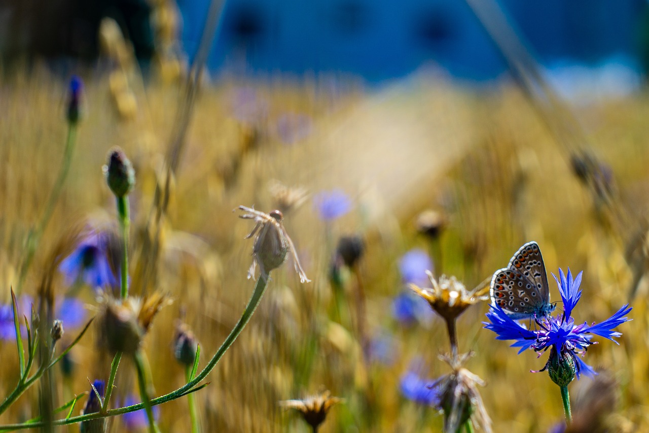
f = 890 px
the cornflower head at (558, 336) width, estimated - 1.4 inches
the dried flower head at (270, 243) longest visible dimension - 0.9 inches
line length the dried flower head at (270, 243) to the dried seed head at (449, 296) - 2.2 inches
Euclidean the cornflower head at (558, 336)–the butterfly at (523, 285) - 0.8 inches
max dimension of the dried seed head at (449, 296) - 0.9 inches
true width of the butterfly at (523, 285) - 0.7 inches
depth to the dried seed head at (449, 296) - 10.0 inches
